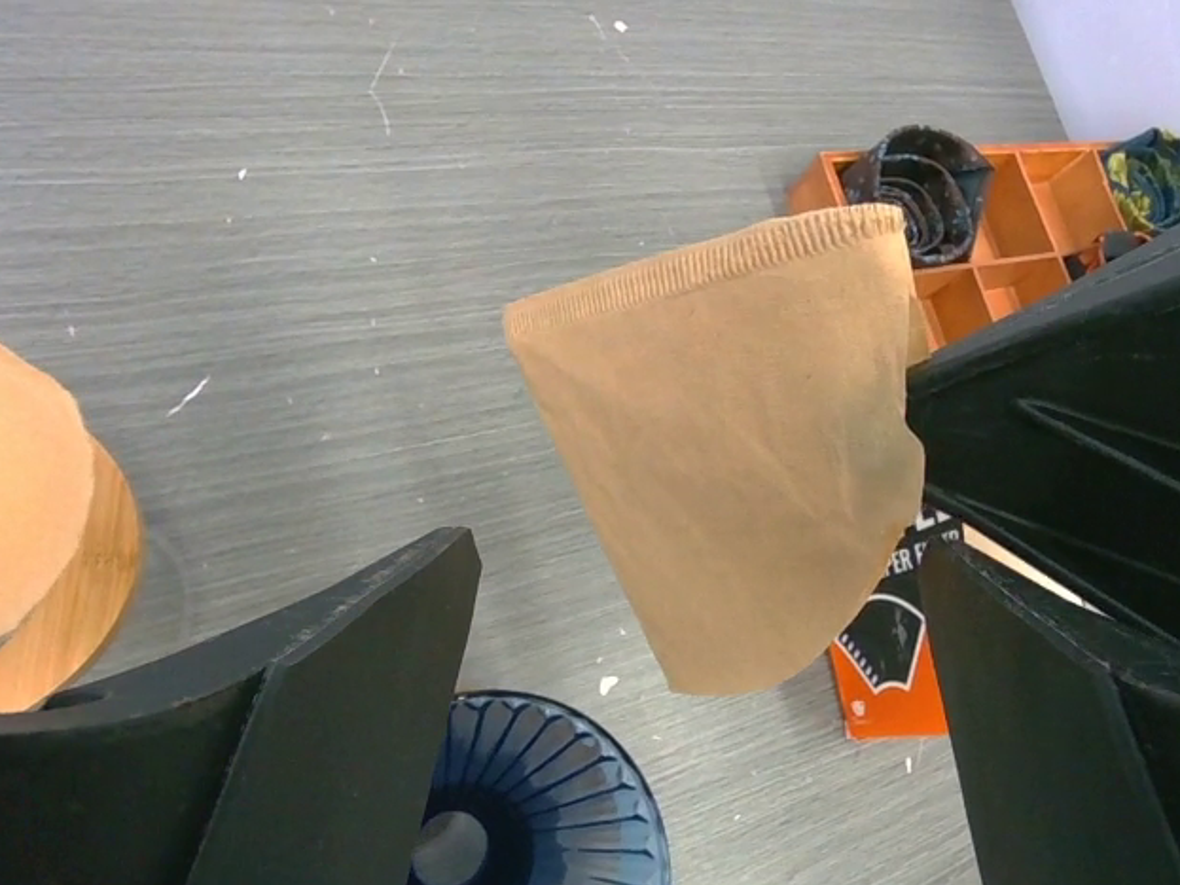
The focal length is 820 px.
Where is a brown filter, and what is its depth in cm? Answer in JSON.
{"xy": [715, 361], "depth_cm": 15.8}
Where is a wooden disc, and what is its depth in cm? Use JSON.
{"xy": [61, 635], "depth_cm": 21.8}
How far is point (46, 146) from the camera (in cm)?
38.6
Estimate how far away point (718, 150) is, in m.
0.546
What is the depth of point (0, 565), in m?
0.159
